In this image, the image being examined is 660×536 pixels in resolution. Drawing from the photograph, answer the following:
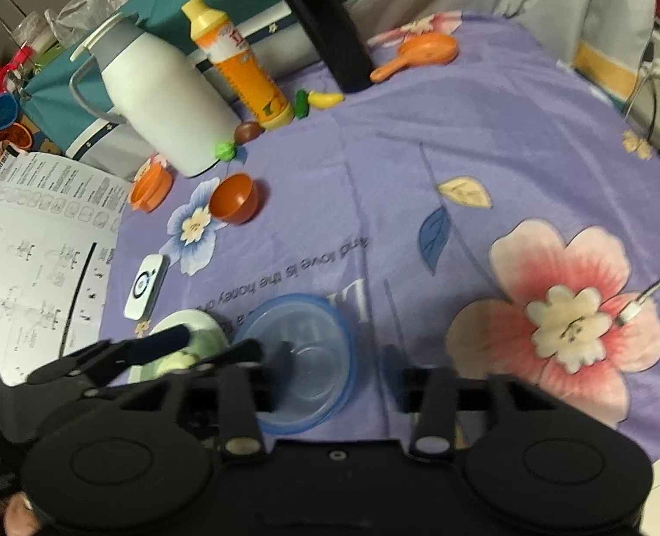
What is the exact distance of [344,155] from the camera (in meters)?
0.352

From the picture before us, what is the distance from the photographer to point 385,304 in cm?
24.9

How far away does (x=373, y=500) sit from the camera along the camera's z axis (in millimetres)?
42

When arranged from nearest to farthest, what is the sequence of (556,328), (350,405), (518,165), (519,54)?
(556,328) < (350,405) < (518,165) < (519,54)

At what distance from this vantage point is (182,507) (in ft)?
0.118

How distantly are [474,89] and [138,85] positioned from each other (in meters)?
0.452

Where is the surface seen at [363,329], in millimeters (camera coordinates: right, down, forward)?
(26, 48, 247)

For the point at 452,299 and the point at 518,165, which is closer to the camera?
the point at 452,299

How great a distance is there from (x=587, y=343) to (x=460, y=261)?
11.8 centimetres

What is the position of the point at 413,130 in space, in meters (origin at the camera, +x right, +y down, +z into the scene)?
(0.090, -0.151, 0.323)

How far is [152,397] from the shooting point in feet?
0.241

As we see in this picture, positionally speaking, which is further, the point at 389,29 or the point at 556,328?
the point at 389,29

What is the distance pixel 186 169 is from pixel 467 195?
0.444 m

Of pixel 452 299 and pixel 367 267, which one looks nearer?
pixel 452 299

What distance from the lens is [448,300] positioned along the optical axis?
22.6 cm

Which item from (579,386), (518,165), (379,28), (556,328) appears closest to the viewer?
(579,386)

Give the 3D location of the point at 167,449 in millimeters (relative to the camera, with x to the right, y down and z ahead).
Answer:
(-31, 35, 49)

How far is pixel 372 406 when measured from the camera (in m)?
0.215

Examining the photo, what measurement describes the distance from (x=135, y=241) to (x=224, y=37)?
1.245ft

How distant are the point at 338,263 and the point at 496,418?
0.758 ft

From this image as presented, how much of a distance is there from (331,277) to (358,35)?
33.0 cm

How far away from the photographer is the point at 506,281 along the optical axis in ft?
0.692

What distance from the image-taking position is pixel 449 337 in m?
0.214
